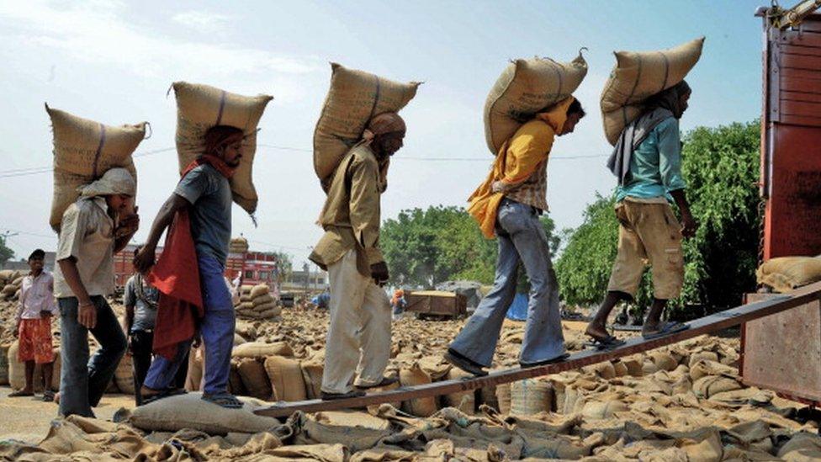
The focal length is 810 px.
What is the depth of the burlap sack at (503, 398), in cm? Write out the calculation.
Edges: (503, 383), (503, 414)
True size ≈ 26.6 cm
Size in pixels = 414 - 383 = 31 px
Distance = focal length × true size / size in pixels = 810 × 26.6 / 31 = 695.0 cm
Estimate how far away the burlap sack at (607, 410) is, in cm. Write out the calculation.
Edges: (580, 411), (628, 408)
True size ≈ 34.4 cm
Size in pixels = √((628 - 580)² + (411 - 408)²) = 48 px
Distance = focal length × true size / size in pixels = 810 × 34.4 / 48 = 580.5 cm
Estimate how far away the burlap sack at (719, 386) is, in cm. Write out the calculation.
Edges: (693, 393), (737, 380)
True size ≈ 36.9 cm
Size in pixels = √((737 - 693)² + (393 - 380)²) = 46 px
Distance = focal length × true size / size in pixels = 810 × 36.9 / 46 = 649.8 cm
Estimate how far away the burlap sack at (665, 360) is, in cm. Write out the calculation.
Edges: (653, 361), (678, 361)
True size ≈ 27.5 cm
Size in pixels = 678 - 653 = 25 px
Distance = focal length × true size / size in pixels = 810 × 27.5 / 25 = 891.0 cm
